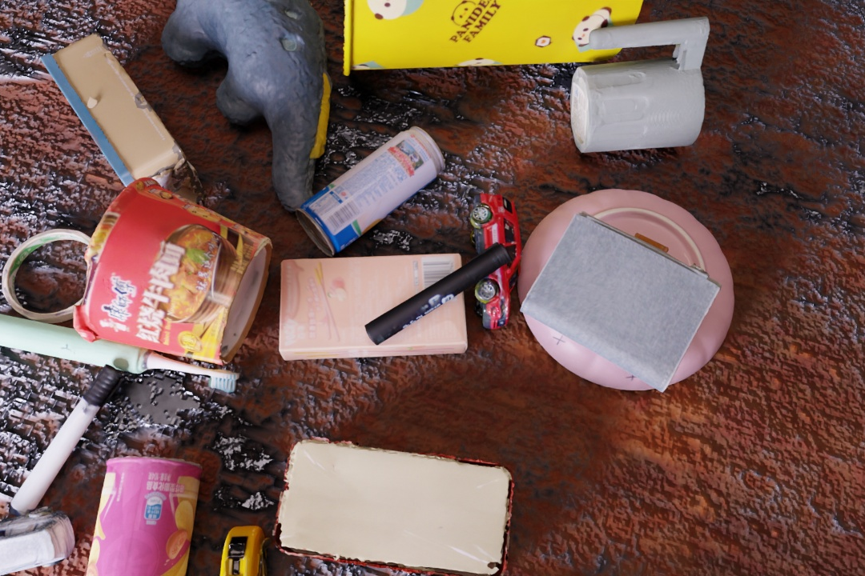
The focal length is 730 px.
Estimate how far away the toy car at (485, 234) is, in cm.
63.7
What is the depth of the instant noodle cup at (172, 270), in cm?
58.6
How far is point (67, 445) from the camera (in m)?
0.57
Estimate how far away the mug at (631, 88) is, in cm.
67.1
